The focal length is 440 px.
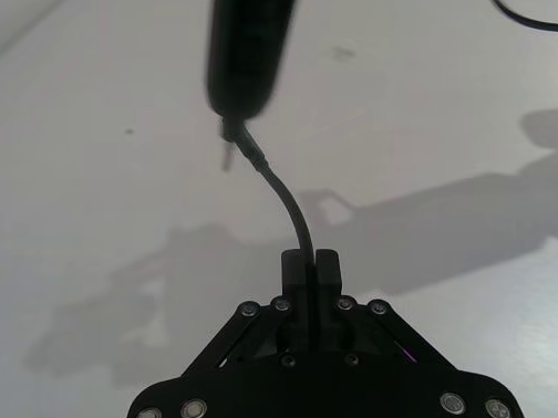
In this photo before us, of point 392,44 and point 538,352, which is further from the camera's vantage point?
point 392,44

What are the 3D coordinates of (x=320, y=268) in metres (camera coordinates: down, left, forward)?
(0.022, -0.016, 0.162)

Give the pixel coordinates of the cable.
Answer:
(290, 205)

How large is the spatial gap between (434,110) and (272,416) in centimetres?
29.3

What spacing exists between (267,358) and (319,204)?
0.619 feet

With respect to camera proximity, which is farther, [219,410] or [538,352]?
[538,352]

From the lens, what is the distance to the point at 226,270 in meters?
0.269

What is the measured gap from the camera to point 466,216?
276 millimetres

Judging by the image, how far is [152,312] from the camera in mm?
258

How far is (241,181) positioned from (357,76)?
0.139 metres

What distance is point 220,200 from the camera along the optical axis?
303mm

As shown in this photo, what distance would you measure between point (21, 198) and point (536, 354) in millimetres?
349

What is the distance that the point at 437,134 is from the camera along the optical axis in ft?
1.045

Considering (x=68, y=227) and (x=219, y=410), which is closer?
(x=219, y=410)

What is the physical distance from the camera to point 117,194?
31.9 cm

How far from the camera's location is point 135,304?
10.36 inches

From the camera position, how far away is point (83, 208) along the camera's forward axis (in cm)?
31.3

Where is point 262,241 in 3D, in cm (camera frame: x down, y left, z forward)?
(2.1, 1.0, 28.0)
